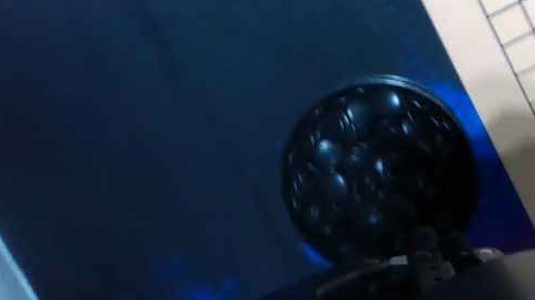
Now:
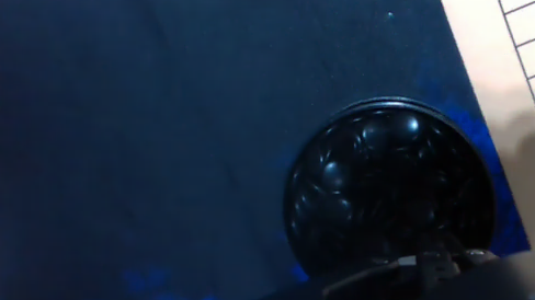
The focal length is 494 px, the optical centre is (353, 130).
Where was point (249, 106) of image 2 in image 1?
[246, 99]
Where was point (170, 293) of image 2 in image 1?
[192, 279]
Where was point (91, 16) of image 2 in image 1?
[95, 31]
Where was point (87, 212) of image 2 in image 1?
[110, 211]
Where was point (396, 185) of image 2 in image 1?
[384, 158]
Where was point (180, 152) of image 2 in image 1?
[188, 148]
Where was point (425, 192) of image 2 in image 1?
[412, 161]
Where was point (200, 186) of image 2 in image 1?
[209, 177]
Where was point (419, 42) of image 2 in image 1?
[396, 22]
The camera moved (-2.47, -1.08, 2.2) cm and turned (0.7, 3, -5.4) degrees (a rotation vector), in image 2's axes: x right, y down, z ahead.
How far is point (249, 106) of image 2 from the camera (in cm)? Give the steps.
Same point in image 1: (246, 99)
Lens distortion: small
Corrected for the turn = (246, 99) rotated by (-0.7, -3, 5.4) degrees = (222, 93)
Disparity in x = 222 - 249 = -27 px
Pixels from centre = 222 - 353 = -131 px
Depth = (focal length * move right - pixels from centre * move ahead) / disparity = (494 * (-2.47) - (-131) * 2.2) / (-27) = (-1220.18 - (-288.2)) / (-27) = -931.98 / (-27) = 34.5 cm
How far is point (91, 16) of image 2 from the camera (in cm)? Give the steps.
Same point in image 1: (95, 31)
Lens distortion: small
Corrected for the turn = (95, 31) rotated by (-0.7, -3, 5.4) degrees = (73, 9)
Disparity in x = 73 - 91 = -18 px
Pixels from centre = 73 - 353 = -280 px
Depth = (focal length * move right - pixels from centre * move ahead) / disparity = (494 * (-2.47) - (-280) * 2.2) / (-18) = (-1220.18 - (-616)) / (-18) = -604.18 / (-18) = 33.6 cm
